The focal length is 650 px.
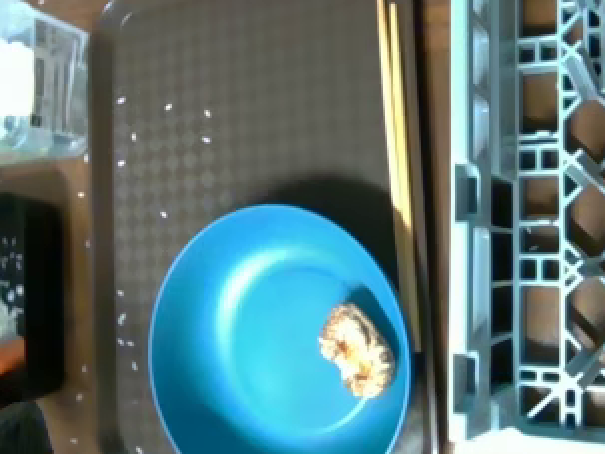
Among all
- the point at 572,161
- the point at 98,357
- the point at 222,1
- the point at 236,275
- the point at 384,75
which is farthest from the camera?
the point at 98,357

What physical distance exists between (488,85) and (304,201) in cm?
17.3

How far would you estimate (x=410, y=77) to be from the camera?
0.428 meters

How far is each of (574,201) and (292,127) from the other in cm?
21.2

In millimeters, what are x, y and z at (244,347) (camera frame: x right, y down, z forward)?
(-41, 89, 494)

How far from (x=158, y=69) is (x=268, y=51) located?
0.109 metres

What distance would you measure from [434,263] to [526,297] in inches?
2.61

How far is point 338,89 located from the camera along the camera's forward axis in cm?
46.6

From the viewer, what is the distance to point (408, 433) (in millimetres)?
424

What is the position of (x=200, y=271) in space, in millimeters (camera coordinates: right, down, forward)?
(-71, 31, 477)

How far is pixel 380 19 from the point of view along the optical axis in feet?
1.471

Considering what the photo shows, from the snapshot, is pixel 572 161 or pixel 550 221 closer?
pixel 572 161

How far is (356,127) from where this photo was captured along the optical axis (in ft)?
1.501

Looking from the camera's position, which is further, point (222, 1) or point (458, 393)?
point (222, 1)

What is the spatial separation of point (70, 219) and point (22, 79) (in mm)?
129

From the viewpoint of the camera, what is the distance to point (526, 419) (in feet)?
1.223

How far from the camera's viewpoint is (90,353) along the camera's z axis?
22.96 inches

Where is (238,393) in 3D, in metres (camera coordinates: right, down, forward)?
(-0.045, 0.122, 0.492)

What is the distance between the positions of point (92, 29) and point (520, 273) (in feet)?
1.413

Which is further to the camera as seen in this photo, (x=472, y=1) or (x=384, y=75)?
(x=384, y=75)

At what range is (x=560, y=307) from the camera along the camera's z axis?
0.375m

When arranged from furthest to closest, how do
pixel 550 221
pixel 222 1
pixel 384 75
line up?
pixel 222 1 > pixel 384 75 > pixel 550 221

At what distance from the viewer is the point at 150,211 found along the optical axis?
0.553 m
